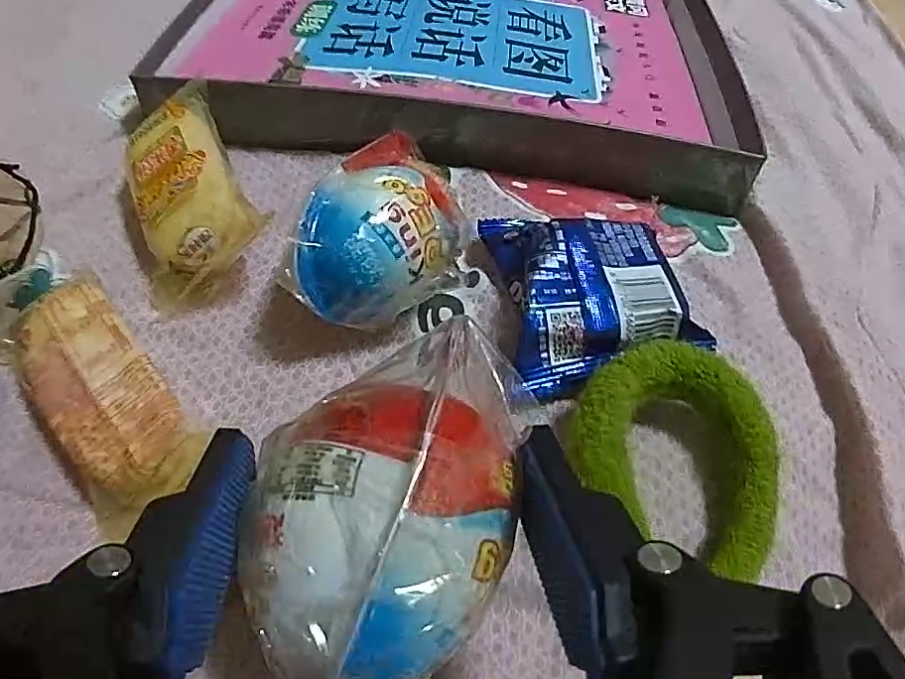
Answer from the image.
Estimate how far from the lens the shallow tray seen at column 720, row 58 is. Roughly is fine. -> It's roughly 30 cm from the lens.
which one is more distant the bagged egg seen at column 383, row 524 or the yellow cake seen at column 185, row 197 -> It would be the yellow cake.
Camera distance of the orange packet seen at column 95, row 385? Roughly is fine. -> The orange packet seen at column 95, row 385 sits about 17 cm away.
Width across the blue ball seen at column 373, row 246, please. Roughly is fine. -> That'd be about 6 cm.
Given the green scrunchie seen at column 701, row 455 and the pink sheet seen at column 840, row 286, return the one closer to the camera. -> Closer: the green scrunchie
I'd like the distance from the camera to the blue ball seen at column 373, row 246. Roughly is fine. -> Depth: 18 cm.
